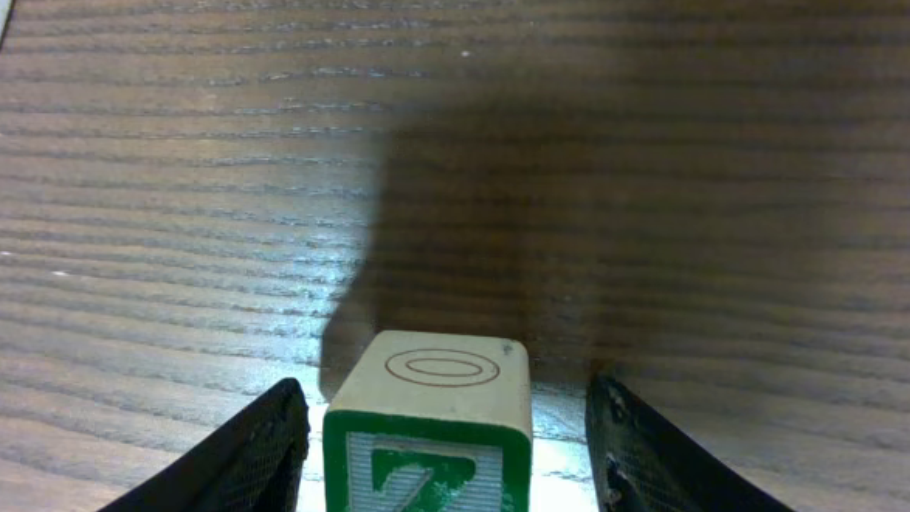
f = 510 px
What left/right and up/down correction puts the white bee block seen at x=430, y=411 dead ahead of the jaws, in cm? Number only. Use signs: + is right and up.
[-0.1, 1.9]

